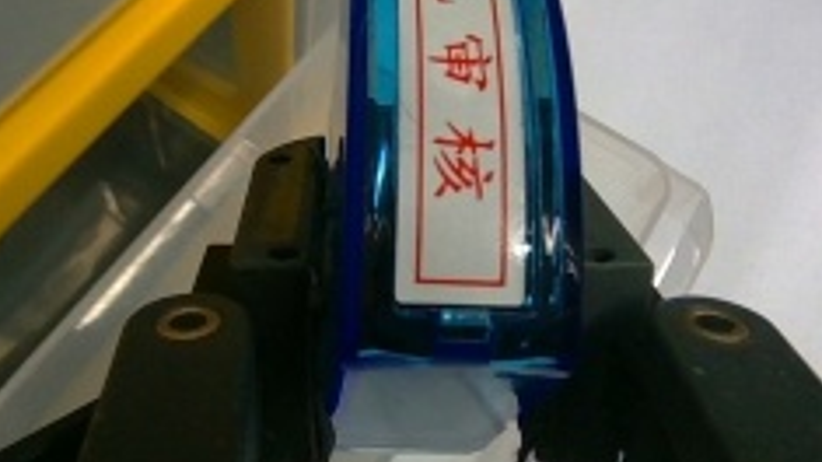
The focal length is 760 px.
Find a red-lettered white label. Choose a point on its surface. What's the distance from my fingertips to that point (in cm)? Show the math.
Where the fingertips would meet: pixel (400, 229), depth ≈ 11.4 cm
Red-lettered white label: pixel (463, 145), depth ≈ 7.2 cm
Forward = object depth − fingertip depth = 7.2 − 11.4 = -4.2 cm
Right of the fingertips ≈ 0.2 cm
Down from the fingertips ≈ -1.1 cm
Distance = √(forward² + right² + down²) = √((-4.2)² + 0.2² + (-1.1)²) = 4.3 cm
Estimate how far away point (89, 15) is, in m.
0.115
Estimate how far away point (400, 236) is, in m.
0.071
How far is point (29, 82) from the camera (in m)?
0.111
